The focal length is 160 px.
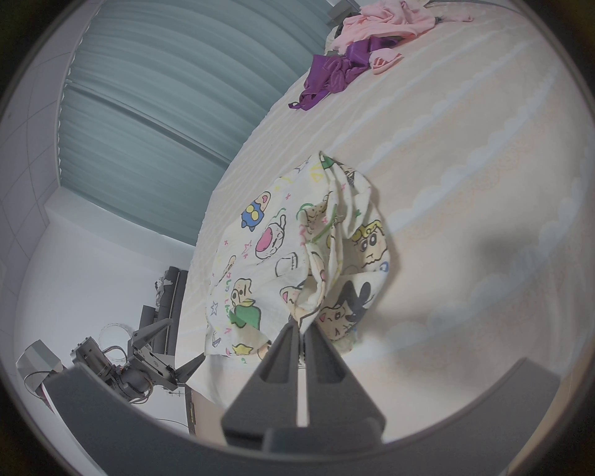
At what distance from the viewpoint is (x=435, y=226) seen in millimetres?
88

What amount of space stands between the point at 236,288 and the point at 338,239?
126 mm

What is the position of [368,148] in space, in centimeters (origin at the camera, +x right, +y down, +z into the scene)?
(8.1, -10.2, 15.8)

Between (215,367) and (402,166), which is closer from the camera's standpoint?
(402,166)

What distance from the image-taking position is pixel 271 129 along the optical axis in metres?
0.583

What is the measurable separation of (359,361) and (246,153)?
2.999 ft

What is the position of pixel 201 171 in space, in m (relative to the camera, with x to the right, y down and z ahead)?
(-0.971, -0.691, 1.424)

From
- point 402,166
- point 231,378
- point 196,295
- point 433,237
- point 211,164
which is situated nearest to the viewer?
point 433,237

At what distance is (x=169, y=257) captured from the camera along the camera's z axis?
1.906 metres

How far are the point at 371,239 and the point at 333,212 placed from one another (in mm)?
37

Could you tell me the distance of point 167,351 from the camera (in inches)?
51.38

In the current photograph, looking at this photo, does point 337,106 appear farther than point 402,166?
Yes

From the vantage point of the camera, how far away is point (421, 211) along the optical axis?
0.099 m

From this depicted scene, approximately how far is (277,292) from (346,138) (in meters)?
0.210

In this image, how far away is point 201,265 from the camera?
23.06 inches

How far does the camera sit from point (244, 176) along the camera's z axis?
55.5 centimetres

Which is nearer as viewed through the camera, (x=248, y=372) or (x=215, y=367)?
(x=248, y=372)

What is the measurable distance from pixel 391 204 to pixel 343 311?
0.092 metres

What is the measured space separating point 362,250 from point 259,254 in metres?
0.112

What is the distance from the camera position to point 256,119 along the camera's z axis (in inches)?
46.22

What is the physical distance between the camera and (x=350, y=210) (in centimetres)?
12.9

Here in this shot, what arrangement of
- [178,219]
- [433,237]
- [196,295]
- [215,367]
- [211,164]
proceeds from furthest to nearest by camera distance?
[178,219] → [211,164] → [196,295] → [215,367] → [433,237]

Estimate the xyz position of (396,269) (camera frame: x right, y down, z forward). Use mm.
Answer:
(70, 21, 100)
